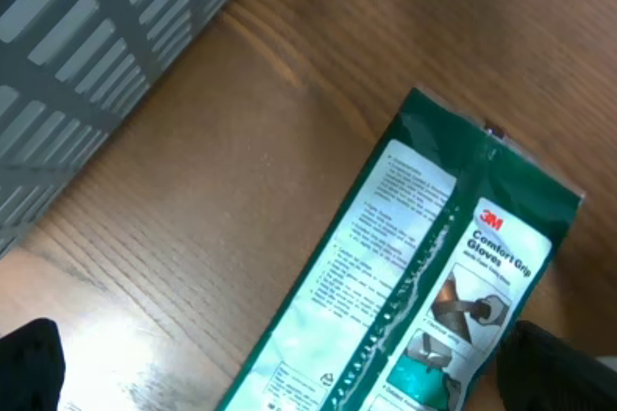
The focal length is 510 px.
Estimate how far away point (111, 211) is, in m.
0.33
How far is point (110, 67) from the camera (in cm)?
20.7
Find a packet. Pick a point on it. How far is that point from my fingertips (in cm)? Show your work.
Where the fingertips would meet: pixel (272, 350), depth ~ 9.5 cm
Packet: pixel (438, 246), depth ~ 32.7 cm
Forward = object depth - fingertip depth = 32.7 - 9.5 = 23.2 cm
Right of the fingertips ~ 10.5 cm
Down from the fingertips ~ 1.5 cm
Total distance = sqrt(forward**2 + right**2 + down**2) = sqrt(23.2**2 + 10.5**2 + 1.5**2) = 25.5 cm
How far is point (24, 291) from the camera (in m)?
0.32
